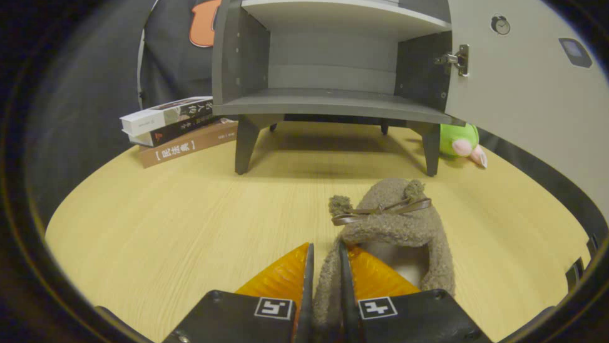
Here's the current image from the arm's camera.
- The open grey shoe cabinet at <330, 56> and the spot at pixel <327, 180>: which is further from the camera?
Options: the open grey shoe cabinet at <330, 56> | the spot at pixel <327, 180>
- the open grey shoe cabinet at <330, 56>
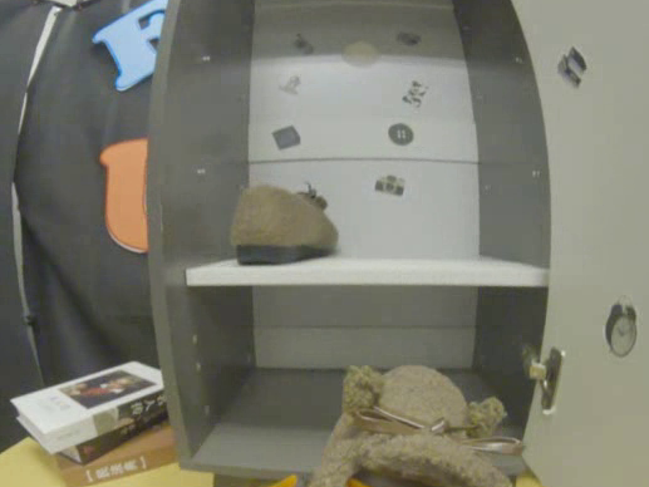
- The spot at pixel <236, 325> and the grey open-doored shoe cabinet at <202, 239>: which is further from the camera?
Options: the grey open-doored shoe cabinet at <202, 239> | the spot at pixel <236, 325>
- the spot at pixel <236, 325>
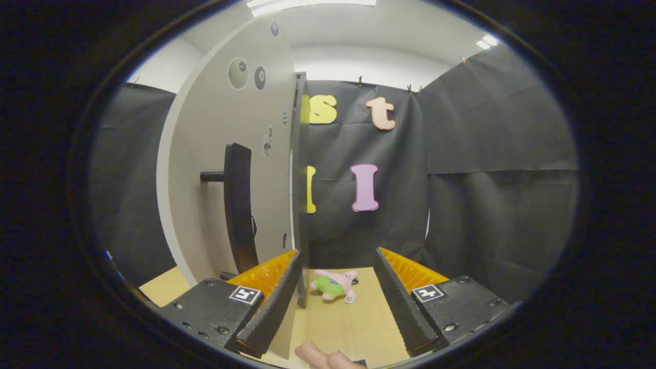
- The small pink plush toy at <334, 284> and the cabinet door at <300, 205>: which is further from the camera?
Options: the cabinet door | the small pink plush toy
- the small pink plush toy
